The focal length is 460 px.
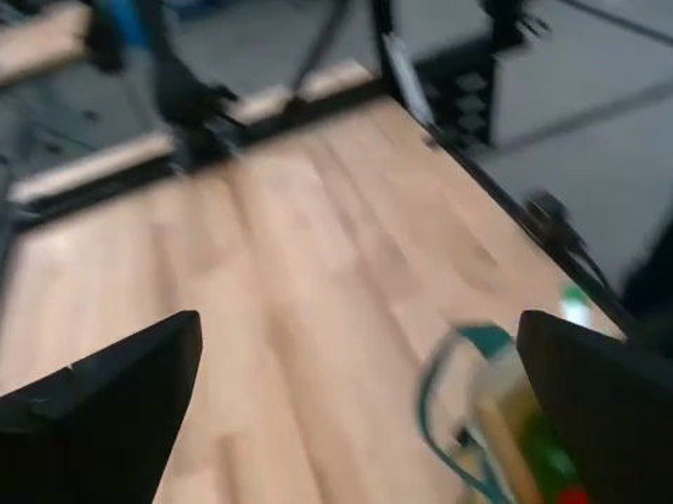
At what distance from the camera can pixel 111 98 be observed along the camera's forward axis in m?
3.334

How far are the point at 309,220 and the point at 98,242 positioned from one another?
356mm

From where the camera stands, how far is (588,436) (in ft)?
0.279

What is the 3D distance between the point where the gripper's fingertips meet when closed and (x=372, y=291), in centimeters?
44.4

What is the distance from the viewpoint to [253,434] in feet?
1.494

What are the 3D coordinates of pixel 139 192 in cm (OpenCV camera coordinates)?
(-35.5, -10.7, 80.7)

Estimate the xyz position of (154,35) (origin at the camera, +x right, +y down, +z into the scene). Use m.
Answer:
(-0.285, -0.340, 0.703)

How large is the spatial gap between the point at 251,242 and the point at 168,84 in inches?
11.93

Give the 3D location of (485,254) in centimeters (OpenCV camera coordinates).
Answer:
(18.2, 0.3, 55.9)

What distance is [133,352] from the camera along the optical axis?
0.268ft

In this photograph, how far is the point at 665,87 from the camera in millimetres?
2113

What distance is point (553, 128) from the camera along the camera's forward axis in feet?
6.808

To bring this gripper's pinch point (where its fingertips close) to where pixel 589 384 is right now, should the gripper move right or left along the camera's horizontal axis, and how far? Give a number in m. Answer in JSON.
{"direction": "right", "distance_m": 0.039}

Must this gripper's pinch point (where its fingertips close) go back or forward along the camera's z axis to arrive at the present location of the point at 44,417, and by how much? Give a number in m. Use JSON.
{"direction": "back", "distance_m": 0.050}

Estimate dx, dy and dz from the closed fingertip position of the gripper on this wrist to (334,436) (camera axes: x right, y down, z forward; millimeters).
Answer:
(-9, 160, 330)

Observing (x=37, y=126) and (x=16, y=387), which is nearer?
(x=16, y=387)

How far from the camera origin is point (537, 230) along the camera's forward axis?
539 mm

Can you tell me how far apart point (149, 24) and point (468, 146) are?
65.0cm

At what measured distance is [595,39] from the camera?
253.2cm

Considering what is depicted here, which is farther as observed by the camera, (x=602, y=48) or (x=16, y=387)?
(x=602, y=48)

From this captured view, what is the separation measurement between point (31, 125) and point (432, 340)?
11.160 feet

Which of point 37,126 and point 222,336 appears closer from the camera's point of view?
point 222,336

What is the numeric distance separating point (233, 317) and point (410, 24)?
3.148 meters

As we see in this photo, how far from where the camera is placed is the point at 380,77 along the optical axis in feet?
2.765

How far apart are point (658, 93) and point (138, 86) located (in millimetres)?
3272

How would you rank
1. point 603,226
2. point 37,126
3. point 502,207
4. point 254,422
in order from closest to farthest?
point 254,422
point 502,207
point 603,226
point 37,126

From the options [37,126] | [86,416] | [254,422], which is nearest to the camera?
[86,416]
